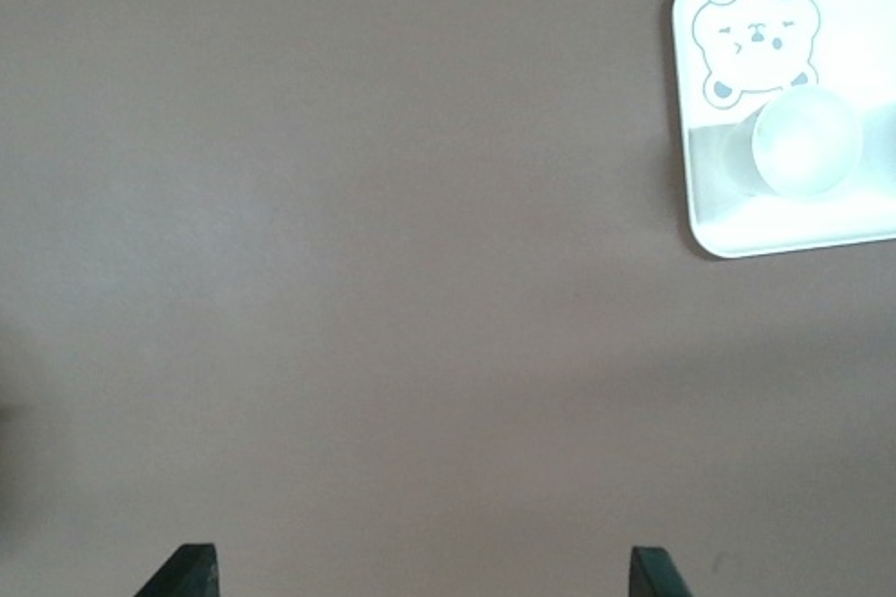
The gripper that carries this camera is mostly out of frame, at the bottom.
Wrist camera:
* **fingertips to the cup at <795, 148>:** 439 millimeters
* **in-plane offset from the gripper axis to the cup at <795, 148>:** 239 millimeters right, 153 millimeters up
